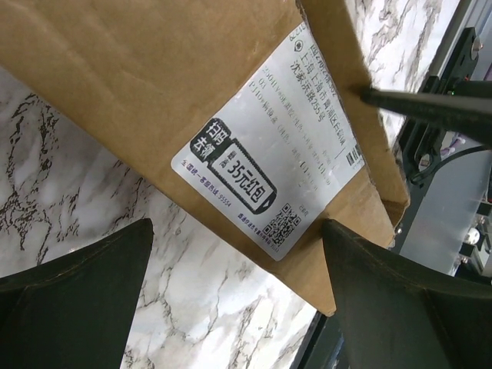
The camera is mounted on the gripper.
Q1. How wide is the white shipping label, so I know how far to open the claw, in inches?
A1. 2.4 inches

Q2. How far away from the viewer does the box sit, in inches?
A2. Roughly 2.8 inches from the viewpoint.

Q3. How far is the white shipping label from me, looking through this camera, in inches?
A3. I'd say 4.1 inches.

